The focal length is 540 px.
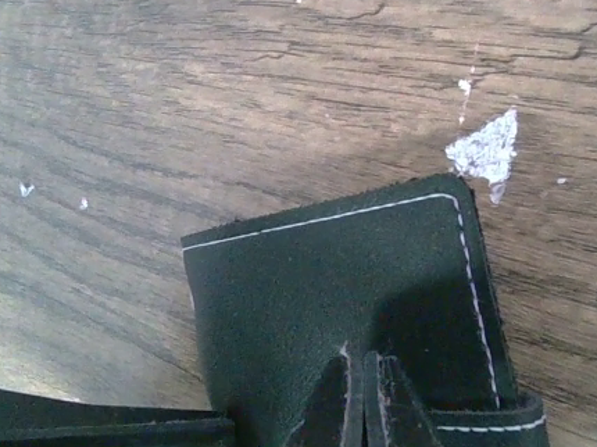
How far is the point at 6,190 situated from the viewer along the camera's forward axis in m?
0.19

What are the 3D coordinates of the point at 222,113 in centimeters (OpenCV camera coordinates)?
(-2.0, -2.9, 14.5)

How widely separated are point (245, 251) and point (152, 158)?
0.05m

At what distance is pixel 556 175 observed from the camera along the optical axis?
10.4cm

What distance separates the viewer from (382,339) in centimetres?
10.4

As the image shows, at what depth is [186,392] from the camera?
156 mm

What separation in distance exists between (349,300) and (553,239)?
43 mm

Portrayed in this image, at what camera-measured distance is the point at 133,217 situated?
163mm

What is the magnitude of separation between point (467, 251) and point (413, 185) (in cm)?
1.6

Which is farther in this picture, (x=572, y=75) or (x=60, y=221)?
(x=60, y=221)

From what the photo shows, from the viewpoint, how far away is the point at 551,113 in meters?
0.10

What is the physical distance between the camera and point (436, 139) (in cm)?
11.6

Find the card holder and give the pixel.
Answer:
[315, 279]

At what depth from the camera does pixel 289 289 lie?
0.385ft

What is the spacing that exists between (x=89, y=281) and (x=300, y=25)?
10.1 centimetres

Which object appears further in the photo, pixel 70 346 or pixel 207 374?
pixel 70 346

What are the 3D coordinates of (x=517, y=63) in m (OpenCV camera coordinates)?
(0.045, -0.033, 0.107)

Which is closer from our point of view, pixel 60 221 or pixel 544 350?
pixel 544 350
